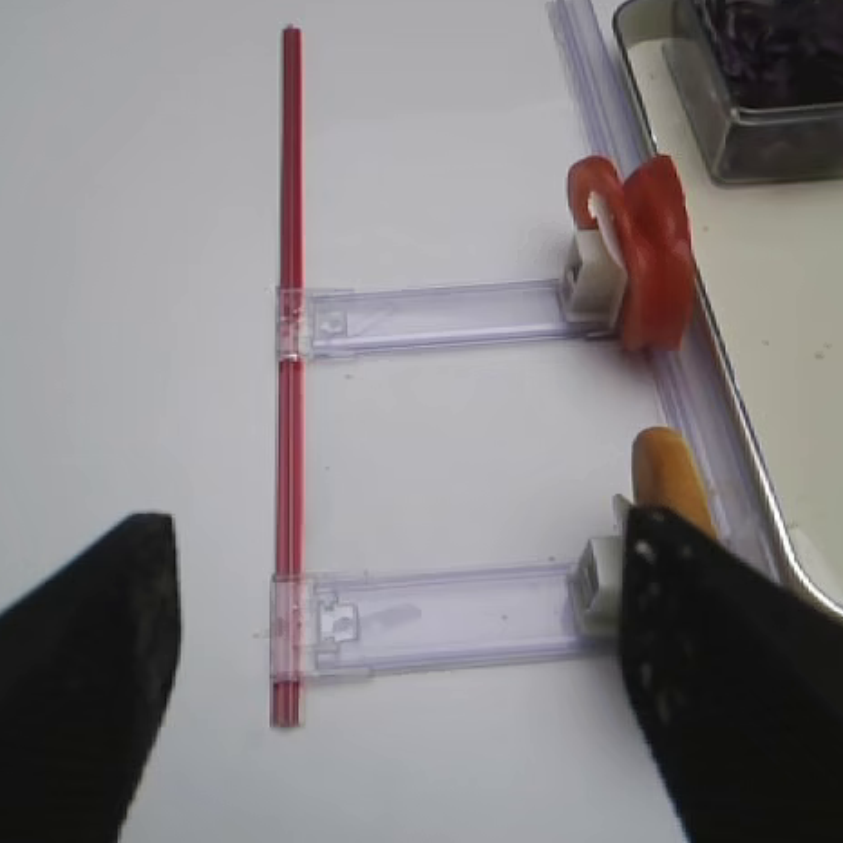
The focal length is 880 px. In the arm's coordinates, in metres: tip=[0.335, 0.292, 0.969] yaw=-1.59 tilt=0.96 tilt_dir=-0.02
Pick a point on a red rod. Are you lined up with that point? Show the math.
Red rod: pixel (290, 462)
Where the gripper would land if it went straight down: (391, 806)
Gap right in the image ≈ -0.042 m
Gap up in the image ≈ 0.130 m
Image right, in the arm's axes = (cos(yaw), sin(yaw)) = (cos(-1.59), sin(-1.59)) = (-0.019, -1.000)
Image up, in the arm's axes = (-sin(yaw), cos(yaw)) = (1.000, -0.019)
Move = gap right × image right + gap up × image up = -0.042 × (-0.019, -1.000) + 0.130 × (1.000, -0.019) = (0.131, 0.040) m
Target = tip + move = (0.335, 0.292) + (0.131, 0.040) = (0.466, 0.332) m
Length of the move = √(0.131² + 0.040²) = 0.137 m
Lined up (within 0.02 m)? 0.137 ≥ 0.02, so no
